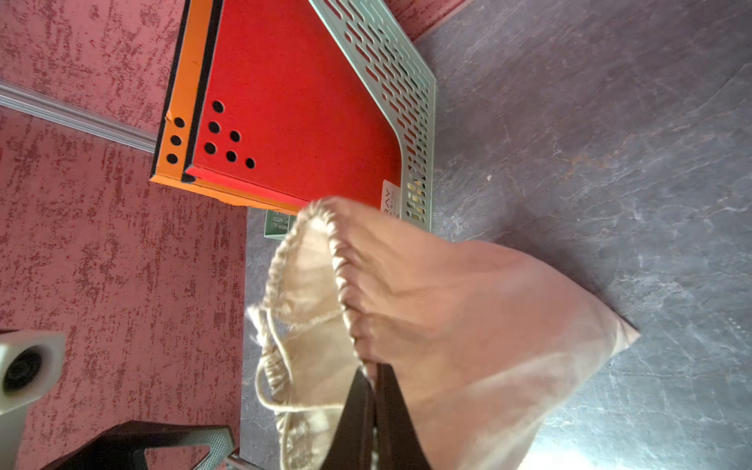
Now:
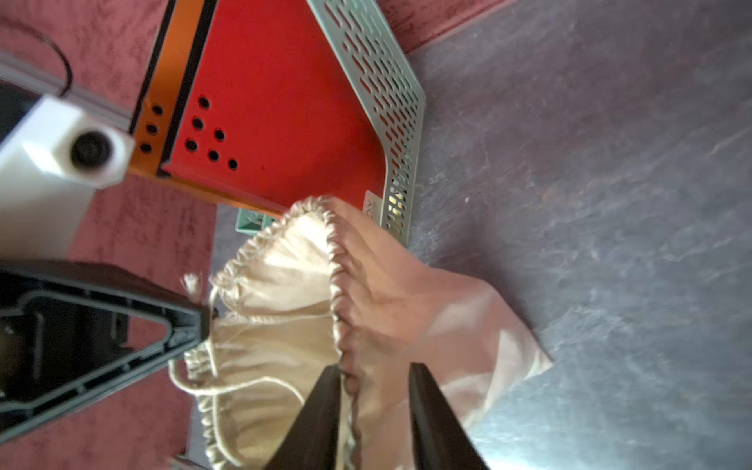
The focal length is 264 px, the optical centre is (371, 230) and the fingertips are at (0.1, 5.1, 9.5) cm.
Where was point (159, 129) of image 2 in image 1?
[182, 139]
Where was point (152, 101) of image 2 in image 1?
[174, 115]
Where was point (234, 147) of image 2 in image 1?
[250, 146]
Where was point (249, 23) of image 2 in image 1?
[253, 25]
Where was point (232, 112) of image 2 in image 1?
[245, 114]
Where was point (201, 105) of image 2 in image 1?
[215, 110]
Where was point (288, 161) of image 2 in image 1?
[303, 156]
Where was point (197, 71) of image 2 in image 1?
[209, 78]
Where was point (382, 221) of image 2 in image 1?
[401, 209]
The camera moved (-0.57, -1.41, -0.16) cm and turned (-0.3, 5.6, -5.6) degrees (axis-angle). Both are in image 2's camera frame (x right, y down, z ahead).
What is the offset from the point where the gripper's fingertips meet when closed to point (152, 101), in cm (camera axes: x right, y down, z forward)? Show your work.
Same point in image 1: (174, 115)
Lens distortion: small
Corrected for the turn = (174, 115) rotated by (0.3, -5.6, 5.6) degrees = (144, 82)
Shift in y = 82 - 101 = -19 px
Pixels from centre = 82 - 230 = -148 px
Depth = (focal length × move down - pixels from centre × move ahead) / shift = (264 × (-1.41) - (-148) × (-0.16)) / (-19) = (-372.24 - 23.68) / (-19) = -395.92 / (-19) = 20.8 cm
Right of the camera ≈ -17.3 cm
Down from the camera ≈ -9.4 cm
From the fingertips = (right, down, depth) - fingertips = (-17.3, -9.4, 20.8) - (0.1, 5.1, 9.5) = (-17.4, -14.5, 11.3) cm
Between the fingers? no
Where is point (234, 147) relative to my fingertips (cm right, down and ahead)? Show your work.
Same point in image 1: (250, 146)
Lens distortion: small
Corrected for the turn = (250, 146) rotated by (0.3, -5.6, 5.6) degrees = (227, 127)
Shift in y = 127 - 147 = -20 px
Pixels from centre = 127 - 230 = -103 px
Depth = (focal length × move down - pixels from centre × move ahead) / shift = (264 × (-1.41) - (-103) × (-0.16)) / (-20) = (-372.24 - 16.48) / (-20) = -388.72 / (-20) = 19.4 cm
Right of the camera ≈ -10.0 cm
Down from the camera ≈ -5.6 cm
From the fingertips = (right, down, depth) - fingertips = (-10.0, -5.6, 19.4) - (0.1, 5.1, 9.5) = (-10.1, -10.7, 9.9) cm
Between the fingers? no
